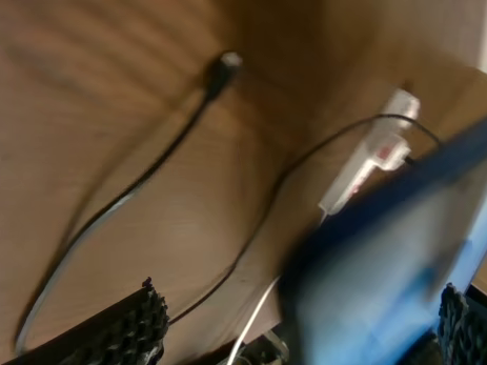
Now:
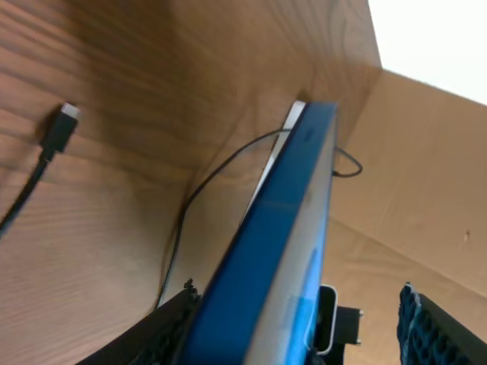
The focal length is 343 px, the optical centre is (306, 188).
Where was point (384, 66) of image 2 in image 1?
[480, 68]
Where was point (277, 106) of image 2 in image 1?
[381, 93]
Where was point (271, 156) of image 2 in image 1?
[363, 141]
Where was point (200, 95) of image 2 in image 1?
[326, 67]
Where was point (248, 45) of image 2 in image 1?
[377, 25]
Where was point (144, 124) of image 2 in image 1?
[277, 87]
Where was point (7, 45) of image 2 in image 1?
out of view
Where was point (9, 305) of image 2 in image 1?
[140, 232]
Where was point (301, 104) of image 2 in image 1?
[402, 94]
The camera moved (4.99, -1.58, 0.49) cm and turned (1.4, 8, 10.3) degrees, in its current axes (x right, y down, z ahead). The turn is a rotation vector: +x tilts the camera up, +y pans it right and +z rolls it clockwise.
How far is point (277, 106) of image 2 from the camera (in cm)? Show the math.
In image 1: (381, 93)
Lens distortion: small
With the camera's turn undone = (381, 93) rotated by (-1.4, -8, -10.3) degrees = (315, 96)
Shift in x = 315 - 277 = 38 px
Pixels from centre = 315 - 306 = 9 px
Depth = (focal length · move right - pixels from centre · move ahead) / shift = (343 · 4.99 - 9 · 0.49) / 38 = (1711.57 - 4.41) / 38 = 1707.16 / 38 = 44.9 cm
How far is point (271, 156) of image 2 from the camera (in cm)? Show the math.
In image 1: (363, 141)
Lens distortion: small
With the camera's turn undone = (363, 141) rotated by (-1.4, -8, -10.3) degrees = (306, 145)
Shift in x = 306 - 271 = 35 px
Pixels from centre = 306 - 306 = 0 px
Depth = (focal length · move right - pixels from centre · move ahead) / shift = (343 · 4.99 - 0 · 0.49) / 35 = (1711.57 - 0) / 35 = 1711.57 / 35 = 48.9 cm
